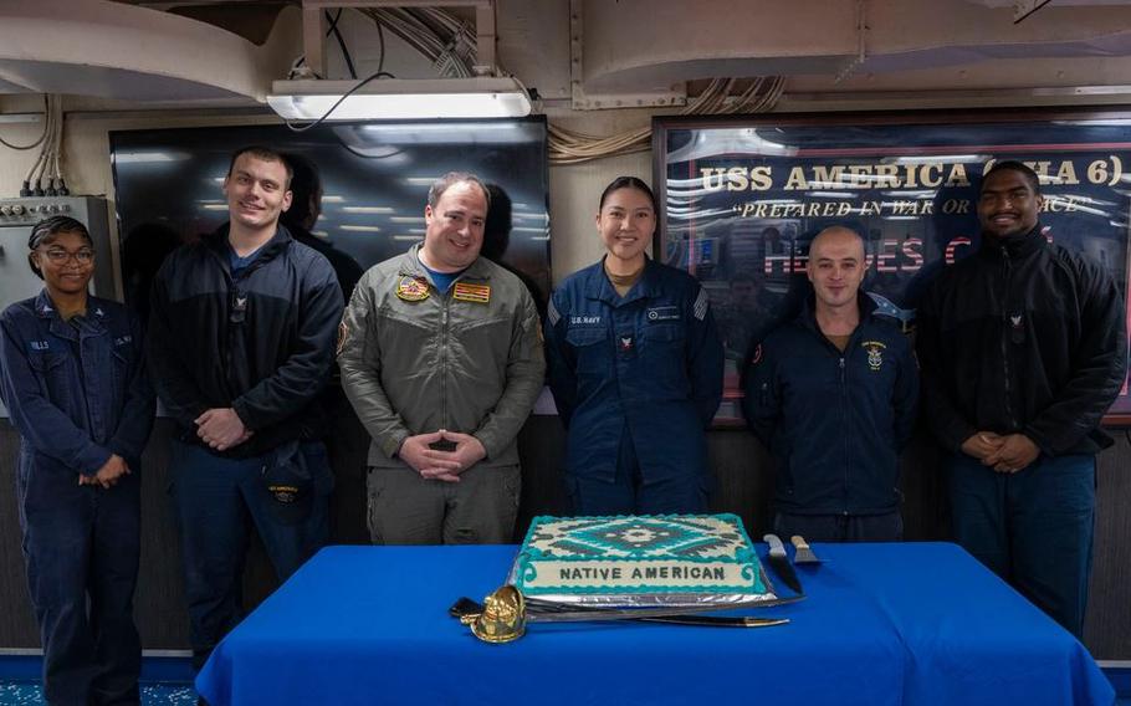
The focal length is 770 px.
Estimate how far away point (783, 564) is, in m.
1.714
